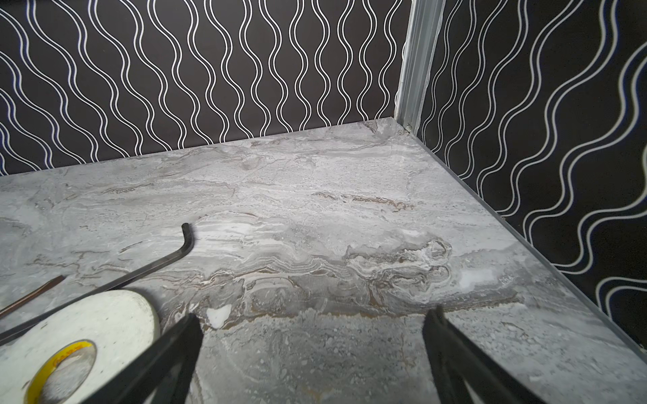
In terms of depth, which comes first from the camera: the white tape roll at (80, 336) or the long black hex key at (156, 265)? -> white tape roll
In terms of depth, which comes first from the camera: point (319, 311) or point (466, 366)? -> point (466, 366)
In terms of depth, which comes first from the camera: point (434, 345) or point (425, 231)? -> point (434, 345)
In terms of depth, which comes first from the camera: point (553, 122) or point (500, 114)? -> point (553, 122)
